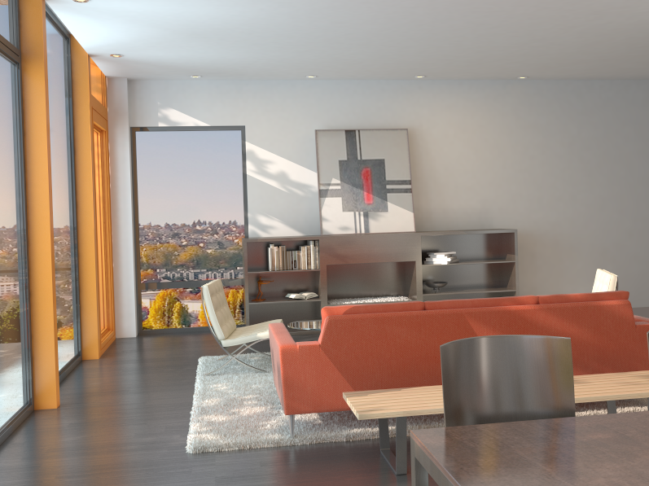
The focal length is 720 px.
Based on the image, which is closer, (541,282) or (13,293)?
(13,293)

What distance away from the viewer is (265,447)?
176 inches

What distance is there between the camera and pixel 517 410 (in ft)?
8.44

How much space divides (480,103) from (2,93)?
6.26m

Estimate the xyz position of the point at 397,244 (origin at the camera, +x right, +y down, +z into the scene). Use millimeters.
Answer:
(889, 19, 8736)

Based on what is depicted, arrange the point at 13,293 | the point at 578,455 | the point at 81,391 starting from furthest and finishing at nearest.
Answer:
the point at 81,391
the point at 13,293
the point at 578,455

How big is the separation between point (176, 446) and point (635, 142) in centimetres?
790

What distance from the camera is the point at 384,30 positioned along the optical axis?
6.78m

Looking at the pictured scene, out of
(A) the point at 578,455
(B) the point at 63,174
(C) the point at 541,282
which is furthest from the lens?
(C) the point at 541,282

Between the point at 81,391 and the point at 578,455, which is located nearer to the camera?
the point at 578,455

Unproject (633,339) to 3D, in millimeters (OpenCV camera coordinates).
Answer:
(2036, 639, 4745)

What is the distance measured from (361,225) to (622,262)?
3.80 metres

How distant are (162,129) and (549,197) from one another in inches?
204

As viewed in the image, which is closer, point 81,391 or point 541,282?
point 81,391

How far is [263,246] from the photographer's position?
9.03 m

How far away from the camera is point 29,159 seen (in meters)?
5.51

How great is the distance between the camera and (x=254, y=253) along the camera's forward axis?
9012 mm

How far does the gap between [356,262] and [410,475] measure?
15.9ft

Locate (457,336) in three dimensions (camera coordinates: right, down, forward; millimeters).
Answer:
(837, 589, 4550)

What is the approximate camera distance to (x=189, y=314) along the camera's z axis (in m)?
9.15

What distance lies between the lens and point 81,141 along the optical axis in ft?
24.4

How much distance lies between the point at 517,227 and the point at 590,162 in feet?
4.53

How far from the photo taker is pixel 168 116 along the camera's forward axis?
8.96 m
